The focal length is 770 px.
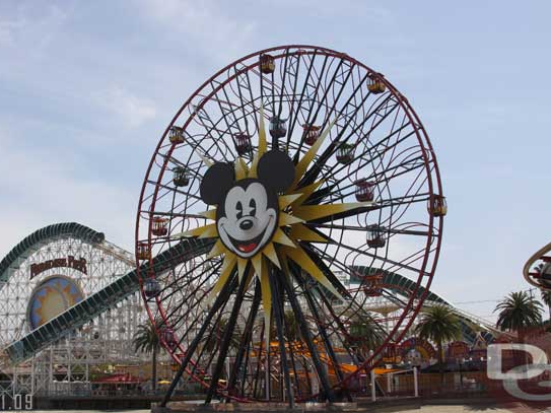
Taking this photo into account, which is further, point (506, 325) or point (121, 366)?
point (121, 366)

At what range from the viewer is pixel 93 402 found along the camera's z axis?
186 feet

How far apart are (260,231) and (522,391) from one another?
1398cm

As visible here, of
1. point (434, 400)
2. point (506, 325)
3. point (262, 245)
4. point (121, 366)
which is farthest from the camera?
point (121, 366)

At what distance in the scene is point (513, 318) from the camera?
58.1 meters

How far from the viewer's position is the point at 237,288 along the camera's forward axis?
115 feet

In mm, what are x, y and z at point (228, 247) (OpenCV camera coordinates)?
(-2031, 1766, 33361)

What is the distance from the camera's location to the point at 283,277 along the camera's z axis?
3316cm

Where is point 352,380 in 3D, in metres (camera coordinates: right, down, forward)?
(3.28, 7.38, 32.65)

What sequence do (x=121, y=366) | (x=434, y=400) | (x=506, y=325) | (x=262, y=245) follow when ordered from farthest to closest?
(x=121, y=366), (x=506, y=325), (x=434, y=400), (x=262, y=245)

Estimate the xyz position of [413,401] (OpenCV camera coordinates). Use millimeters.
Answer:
(6836, 9651, 38051)

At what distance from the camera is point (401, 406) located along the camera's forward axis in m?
37.1

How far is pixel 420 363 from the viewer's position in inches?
2393

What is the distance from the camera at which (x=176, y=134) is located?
4056cm

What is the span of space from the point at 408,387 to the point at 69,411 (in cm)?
2517

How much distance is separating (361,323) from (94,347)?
33979 millimetres

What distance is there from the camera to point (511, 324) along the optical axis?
5870 centimetres

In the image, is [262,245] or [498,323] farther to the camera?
[498,323]

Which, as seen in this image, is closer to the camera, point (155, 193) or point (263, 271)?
point (263, 271)

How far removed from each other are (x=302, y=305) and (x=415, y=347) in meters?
11.0

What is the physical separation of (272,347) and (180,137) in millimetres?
13703

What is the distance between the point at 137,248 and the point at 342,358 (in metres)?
24.0

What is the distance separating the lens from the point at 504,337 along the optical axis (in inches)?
2083
